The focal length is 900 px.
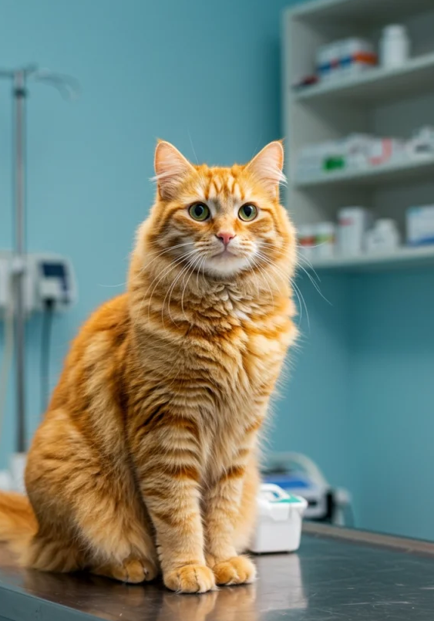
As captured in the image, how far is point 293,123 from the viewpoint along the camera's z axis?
3.34 m

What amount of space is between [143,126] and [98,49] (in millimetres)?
296

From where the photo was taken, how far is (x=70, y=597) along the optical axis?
1.15 meters

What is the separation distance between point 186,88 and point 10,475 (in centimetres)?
157

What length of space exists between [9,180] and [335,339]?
1.51 metres

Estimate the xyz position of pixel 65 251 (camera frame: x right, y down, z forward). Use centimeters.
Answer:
(-49, -19, 293)

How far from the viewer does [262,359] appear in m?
1.26

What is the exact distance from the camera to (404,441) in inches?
136

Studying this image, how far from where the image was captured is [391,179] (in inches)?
130

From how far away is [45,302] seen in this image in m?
2.75

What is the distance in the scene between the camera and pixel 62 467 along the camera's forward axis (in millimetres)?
1287

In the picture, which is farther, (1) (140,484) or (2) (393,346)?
(2) (393,346)

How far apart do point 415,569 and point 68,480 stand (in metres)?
0.54

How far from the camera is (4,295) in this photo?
2.65 meters

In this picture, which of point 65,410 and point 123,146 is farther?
point 123,146

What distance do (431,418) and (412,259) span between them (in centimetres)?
66

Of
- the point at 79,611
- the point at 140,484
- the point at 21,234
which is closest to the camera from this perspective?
the point at 79,611

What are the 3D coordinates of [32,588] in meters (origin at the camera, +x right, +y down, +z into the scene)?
(-0.25, 0.37, 1.18)

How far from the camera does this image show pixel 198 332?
1233 mm

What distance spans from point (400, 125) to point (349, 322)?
0.81 meters

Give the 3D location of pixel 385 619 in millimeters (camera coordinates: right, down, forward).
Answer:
(199, 366, 1057)

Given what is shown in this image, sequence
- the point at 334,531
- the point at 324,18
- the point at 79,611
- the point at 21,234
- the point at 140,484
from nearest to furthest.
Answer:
1. the point at 79,611
2. the point at 140,484
3. the point at 334,531
4. the point at 21,234
5. the point at 324,18
